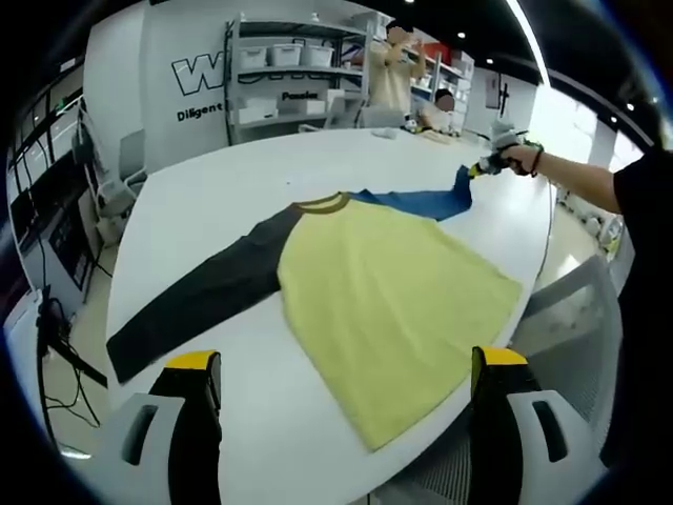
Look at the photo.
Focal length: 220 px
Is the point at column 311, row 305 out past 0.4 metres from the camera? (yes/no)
No.
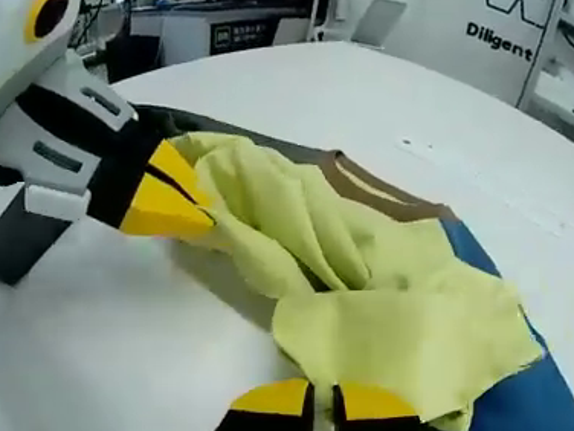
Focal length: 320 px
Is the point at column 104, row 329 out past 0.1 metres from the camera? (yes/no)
Yes.
